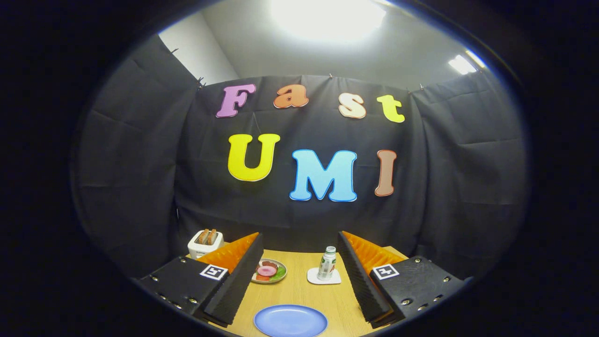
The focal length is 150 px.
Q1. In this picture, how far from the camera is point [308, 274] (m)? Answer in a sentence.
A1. Relative to the camera, point [308, 274] sits at a depth of 0.516 m.

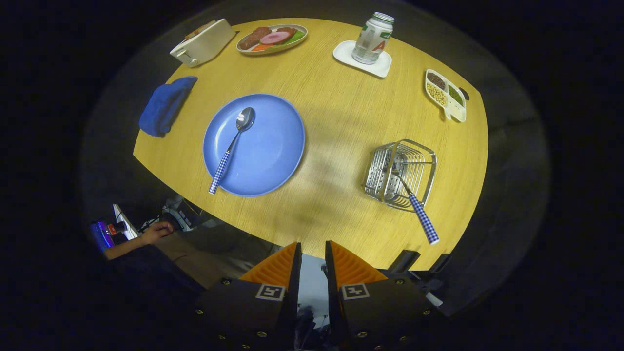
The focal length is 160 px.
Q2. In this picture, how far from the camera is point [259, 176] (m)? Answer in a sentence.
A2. Relative to the camera, point [259, 176] sits at a depth of 0.276 m.

